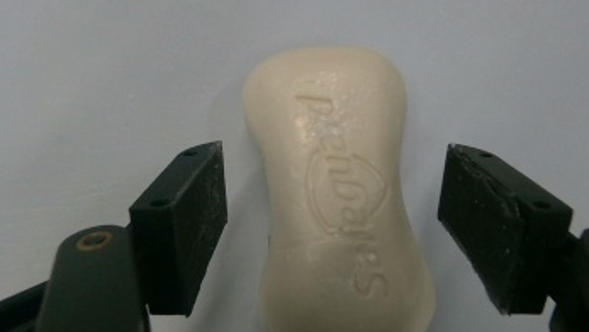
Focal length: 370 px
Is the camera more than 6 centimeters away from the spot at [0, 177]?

Yep

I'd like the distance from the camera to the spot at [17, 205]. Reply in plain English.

Looks like 12.5 centimeters.

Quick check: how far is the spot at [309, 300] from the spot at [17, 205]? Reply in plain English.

It comes to 10.3 centimeters.

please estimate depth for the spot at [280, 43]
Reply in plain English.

The spot at [280, 43] sits about 13.7 centimeters away.

